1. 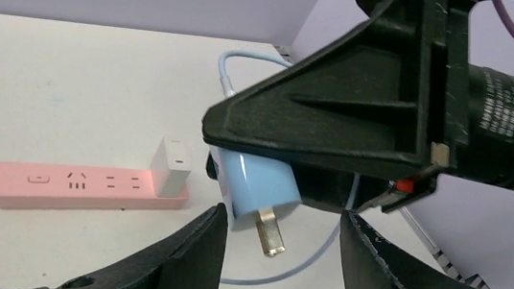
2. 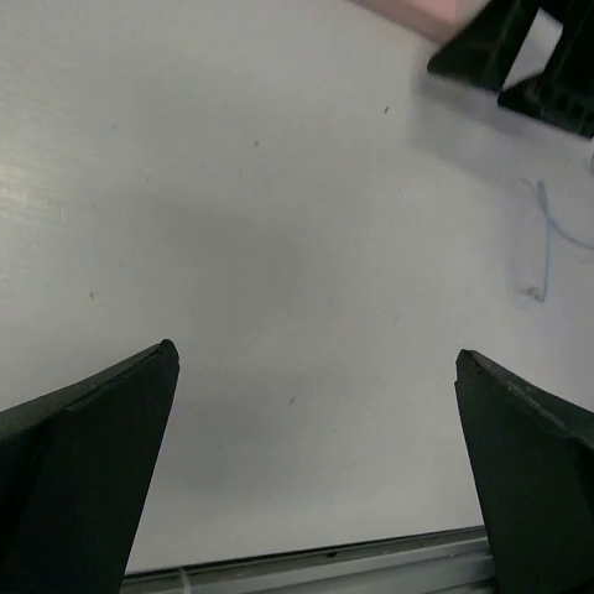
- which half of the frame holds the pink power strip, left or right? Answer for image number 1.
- Left.
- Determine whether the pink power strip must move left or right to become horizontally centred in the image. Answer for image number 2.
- Left.
